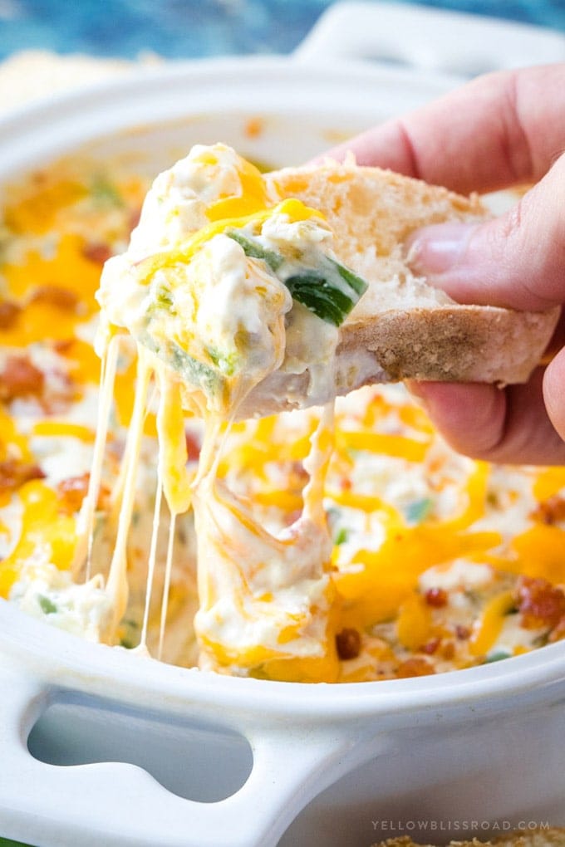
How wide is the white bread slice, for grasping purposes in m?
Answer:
0.055
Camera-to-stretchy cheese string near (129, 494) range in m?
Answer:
0.302
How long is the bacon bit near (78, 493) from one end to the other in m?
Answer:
0.012
